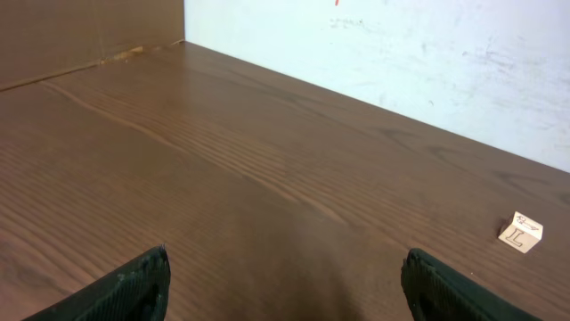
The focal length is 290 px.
**Question:** Distance of the block from the lens? [centimetres]
**Answer:** 32.6 cm

**Question:** How far sideways must you move the gripper to be aligned with the block? [centimetres]
**Answer:** Right: 26.7 cm

